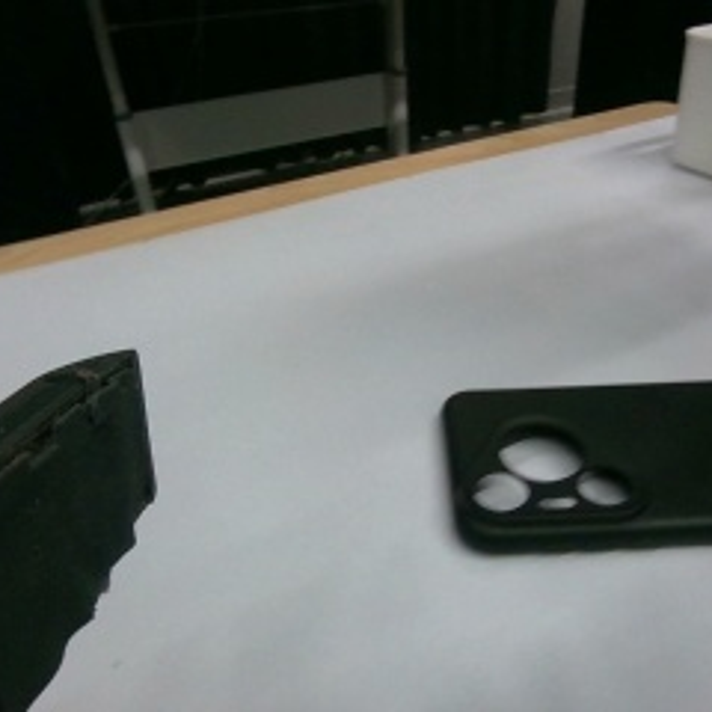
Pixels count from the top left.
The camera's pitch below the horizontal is 34°.
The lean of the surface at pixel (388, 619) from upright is 90°.
